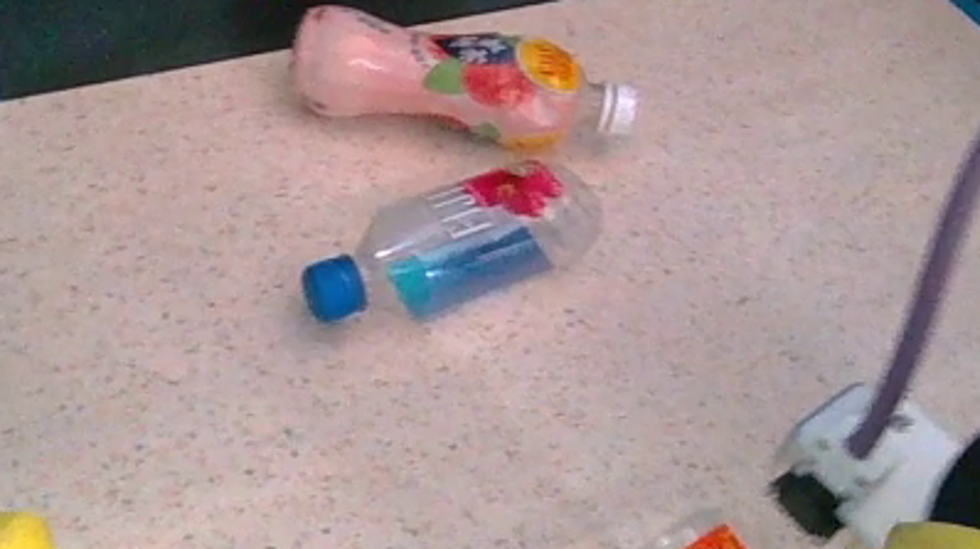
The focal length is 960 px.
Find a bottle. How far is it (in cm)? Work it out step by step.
Pixel: (518, 92)
Edges: (293, 50), (634, 114)
Size in pixels = sqrt((634 - 293)**2 + (114 - 50)**2) = 347 px
Actual size ~ 20.9 cm
Distance = focal length * actual size / size in pixels = 960 * 20.9 / 347 = 57.8 cm
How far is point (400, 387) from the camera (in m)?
0.48
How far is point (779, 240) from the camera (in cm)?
59.8
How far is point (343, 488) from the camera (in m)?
0.44
